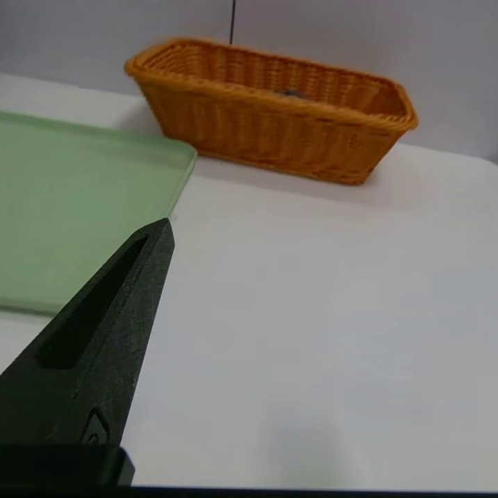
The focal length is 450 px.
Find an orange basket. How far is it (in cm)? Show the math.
Position in the image: (272, 131)
Edge pixels: (132, 80), (400, 139)
Size in the image = √((400 - 132)² + (139 - 80)²) = 274 px
Physical size ≈ 25.8 cm
Distance from the camera = focal length · physical size / size in the image = 450 · 25.8 / 274 = 42.4 cm
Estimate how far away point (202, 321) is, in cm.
28.0
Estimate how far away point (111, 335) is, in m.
0.08
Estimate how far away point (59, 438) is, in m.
0.06
